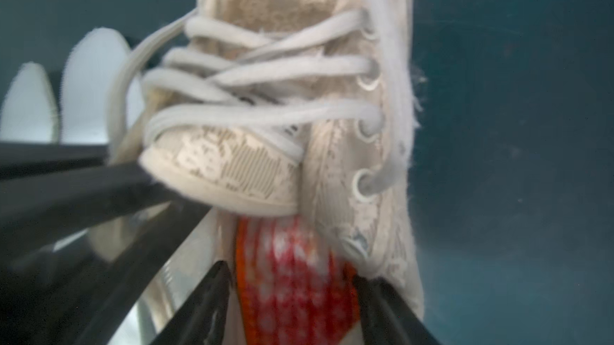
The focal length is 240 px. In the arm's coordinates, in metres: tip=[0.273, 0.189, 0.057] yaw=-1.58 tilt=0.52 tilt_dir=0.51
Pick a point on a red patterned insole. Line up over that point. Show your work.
Red patterned insole: at (295, 281)
Where the gripper would land: (286, 276)
Error right in the picture: about 0.005 m
Error up in the picture: about 0.003 m
Picture right, in the arm's axes = (cos(yaw), sin(yaw)) = (cos(-1.58), sin(-1.58)) = (-0.009, -1.000)
Picture up, in the arm's axes = (-sin(yaw), cos(yaw)) = (1.000, -0.009)
Move = error right * picture right + error up * picture up = 0.005 * (-0.009, -1.000) + 0.003 * (1.000, -0.009) = (0.003, -0.005) m
Goal = tip + move = (0.273, 0.189) + (0.003, -0.005) = (0.276, 0.184) m
Length of the move = sqrt(0.003^2 + (-0.005)^2) = 0.006 m
Lined up to begin with (within 0.02 m)? 0.006 < 0.02, so yes
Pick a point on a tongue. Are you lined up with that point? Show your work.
Tongue: at (223, 172)
Where the gripper would land: (286, 276)
Error right in the picture: about -0.009 m
Error up in the picture: about 0.043 m
Picture right, in the arm's axes = (cos(yaw), sin(yaw)) = (cos(-1.58), sin(-1.58)) = (-0.009, -1.000)
Picture up, in the arm's axes = (-sin(yaw), cos(yaw)) = (1.000, -0.009)
Move = error right * picture right + error up * picture up = -0.009 * (-0.009, -1.000) + 0.043 * (1.000, -0.009) = (0.043, 0.009) m
Goal = tip + move = (0.273, 0.189) + (0.043, 0.009) = (0.316, 0.198) m
Length of the move = sqrt(0.043^2 + 0.009^2) = 0.044 m
Lined up (within 0.02 m)? 0.044 >= 0.02, so no
